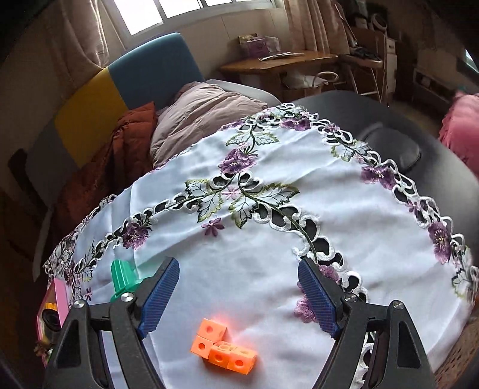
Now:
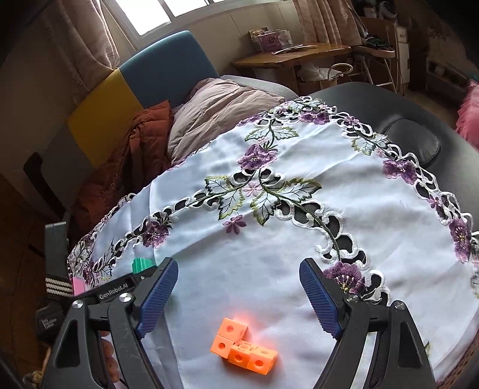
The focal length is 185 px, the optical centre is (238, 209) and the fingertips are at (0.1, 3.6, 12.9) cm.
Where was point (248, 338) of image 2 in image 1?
[227, 338]
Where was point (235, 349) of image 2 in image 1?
[215, 349]
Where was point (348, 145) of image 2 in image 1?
[328, 152]
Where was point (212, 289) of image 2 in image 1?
[191, 290]
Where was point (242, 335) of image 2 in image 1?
[221, 335]
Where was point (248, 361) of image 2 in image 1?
[228, 361]
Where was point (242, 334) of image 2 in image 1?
[222, 335]
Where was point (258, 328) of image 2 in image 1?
[237, 328]
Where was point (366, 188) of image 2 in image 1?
[344, 193]
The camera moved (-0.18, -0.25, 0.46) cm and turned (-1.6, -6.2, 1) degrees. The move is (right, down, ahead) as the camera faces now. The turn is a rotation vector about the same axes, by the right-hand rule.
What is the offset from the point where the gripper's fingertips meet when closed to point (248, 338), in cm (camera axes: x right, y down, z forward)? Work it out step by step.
Match in image 1: (227, 338)
Lens distortion: too large to triangulate
Estimated depth ≈ 15.3 cm
Right of the camera ≈ 1.0 cm
Down from the camera ≈ 13.0 cm
From the fingertips = (right, down, depth) − fingertips = (1.0, 13.0, 15.3) − (0.1, 3.6, 12.9) = (0.9, 9.4, 2.4) cm
Would closing now pinch that exact spot? no
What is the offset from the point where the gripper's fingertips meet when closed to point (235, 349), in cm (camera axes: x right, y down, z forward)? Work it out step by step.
Match in image 1: (215, 349)
Lens distortion: too large to triangulate
Estimated depth ≈ 13.1 cm
Right of the camera ≈ -0.2 cm
Down from the camera ≈ 12.7 cm
From the fingertips = (right, down, depth) − fingertips = (-0.2, 12.7, 13.1) − (0.1, 3.6, 12.9) = (-0.3, 9.1, 0.2) cm
Would closing now pinch that exact spot? no
